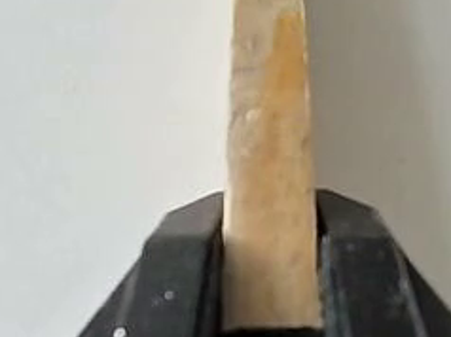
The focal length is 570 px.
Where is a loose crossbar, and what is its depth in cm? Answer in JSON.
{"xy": [268, 10], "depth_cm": 10.4}
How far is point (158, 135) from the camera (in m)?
0.12
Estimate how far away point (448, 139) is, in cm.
12.2
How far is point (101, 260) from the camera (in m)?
0.11
